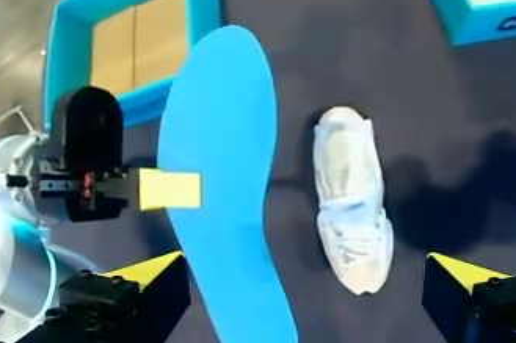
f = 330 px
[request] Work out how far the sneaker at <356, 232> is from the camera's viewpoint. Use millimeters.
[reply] 429
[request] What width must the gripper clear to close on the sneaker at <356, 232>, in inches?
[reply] 3
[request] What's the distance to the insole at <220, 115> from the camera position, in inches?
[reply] 8
